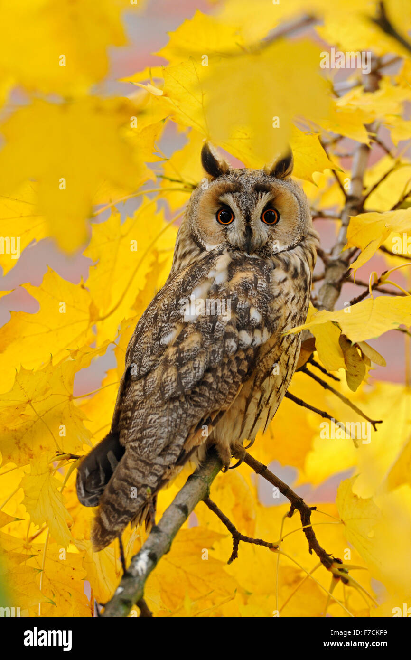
Does the owl at [208, 340] fit in 7 cm of space side to side? Yes or no?
=> No
What's the distance from my viewpoint to the owl at [208, 340]? Reply in plain English.
=> 54.0 cm from the camera.
What's the real length of the owl at [208, 340], longest dimension? Reply in plain English.
=> I'd say 33.0 cm.
